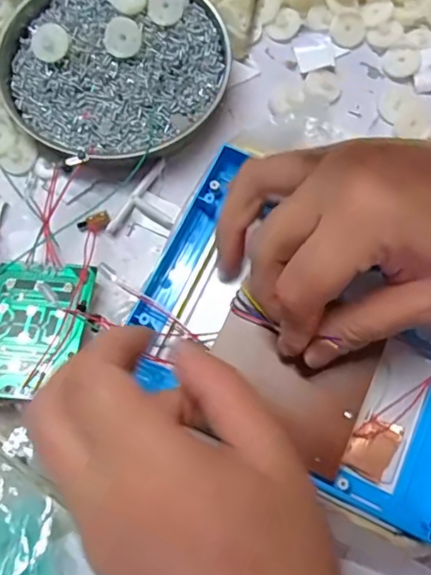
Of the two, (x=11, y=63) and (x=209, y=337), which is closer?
(x=209, y=337)

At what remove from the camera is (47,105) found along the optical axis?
33.0 cm

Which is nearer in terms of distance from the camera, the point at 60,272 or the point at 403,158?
the point at 403,158

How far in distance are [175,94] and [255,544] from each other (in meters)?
0.261

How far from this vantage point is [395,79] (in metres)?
0.337

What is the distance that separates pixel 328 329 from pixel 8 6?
282 mm

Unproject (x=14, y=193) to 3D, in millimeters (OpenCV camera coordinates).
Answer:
(-118, -56, 323)

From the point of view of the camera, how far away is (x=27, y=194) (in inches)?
12.71

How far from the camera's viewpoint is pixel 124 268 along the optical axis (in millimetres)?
310

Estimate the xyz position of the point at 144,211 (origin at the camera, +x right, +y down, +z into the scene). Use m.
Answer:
(-0.041, -0.044, 0.313)

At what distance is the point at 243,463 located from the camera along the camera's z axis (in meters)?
0.187

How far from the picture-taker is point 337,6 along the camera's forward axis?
341mm

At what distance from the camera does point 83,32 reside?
0.337 metres

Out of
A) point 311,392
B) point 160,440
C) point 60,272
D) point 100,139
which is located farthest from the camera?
point 100,139

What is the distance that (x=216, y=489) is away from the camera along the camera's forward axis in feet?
0.571

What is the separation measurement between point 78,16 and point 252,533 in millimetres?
312

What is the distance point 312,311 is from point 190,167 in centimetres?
15.3

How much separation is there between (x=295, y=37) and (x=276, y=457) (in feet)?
0.883

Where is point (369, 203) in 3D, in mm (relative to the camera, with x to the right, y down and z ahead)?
(53, -29, 184)

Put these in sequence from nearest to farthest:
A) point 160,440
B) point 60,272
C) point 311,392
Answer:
point 160,440
point 311,392
point 60,272

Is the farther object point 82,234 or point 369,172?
point 82,234

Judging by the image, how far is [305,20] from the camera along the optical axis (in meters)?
0.349

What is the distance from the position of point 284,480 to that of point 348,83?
0.252m
